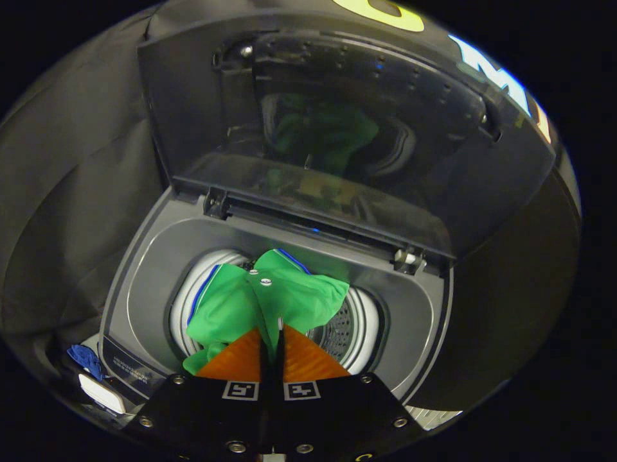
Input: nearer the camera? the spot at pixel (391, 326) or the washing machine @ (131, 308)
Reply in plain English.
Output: For the spot at pixel (391, 326) versus the washing machine @ (131, 308), closer to the camera is the washing machine @ (131, 308).
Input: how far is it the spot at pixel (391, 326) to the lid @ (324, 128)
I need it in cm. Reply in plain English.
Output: The real-world distance between the spot at pixel (391, 326) and the lid @ (324, 128) is approximately 27.3 cm.
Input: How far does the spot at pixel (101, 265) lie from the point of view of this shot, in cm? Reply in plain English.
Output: The distance from the camera to the spot at pixel (101, 265) is 42.3 cm.
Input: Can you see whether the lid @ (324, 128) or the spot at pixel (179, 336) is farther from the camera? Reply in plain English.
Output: In terms of distance to the camera, between the lid @ (324, 128) and the spot at pixel (179, 336) the larger belongs to the spot at pixel (179, 336).
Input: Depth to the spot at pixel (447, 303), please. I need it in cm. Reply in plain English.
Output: The camera is separated from the spot at pixel (447, 303) by 20.9 cm.
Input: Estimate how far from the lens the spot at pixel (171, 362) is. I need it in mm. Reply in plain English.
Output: In this image, the depth of the spot at pixel (171, 362) is roughly 142 mm.
